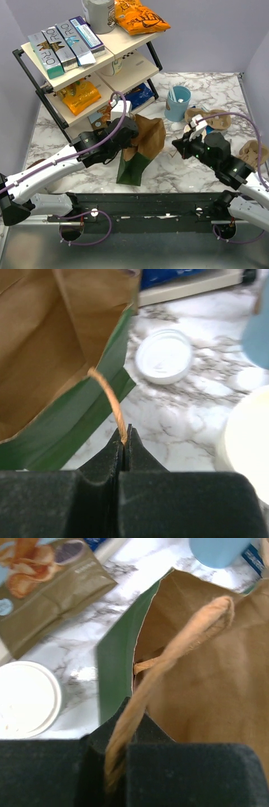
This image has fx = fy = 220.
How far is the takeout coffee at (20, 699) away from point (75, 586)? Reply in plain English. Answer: Straight line: 17.9 centimeters.
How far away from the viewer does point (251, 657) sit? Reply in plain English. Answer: Roughly 20.1 centimeters from the viewpoint.
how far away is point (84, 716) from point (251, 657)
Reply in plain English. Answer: It's about 27.1 centimeters.
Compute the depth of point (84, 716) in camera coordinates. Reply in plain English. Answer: Looks like 37.0 centimeters.
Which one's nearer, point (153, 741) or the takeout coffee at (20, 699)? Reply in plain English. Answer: Point (153, 741), by the look of it.
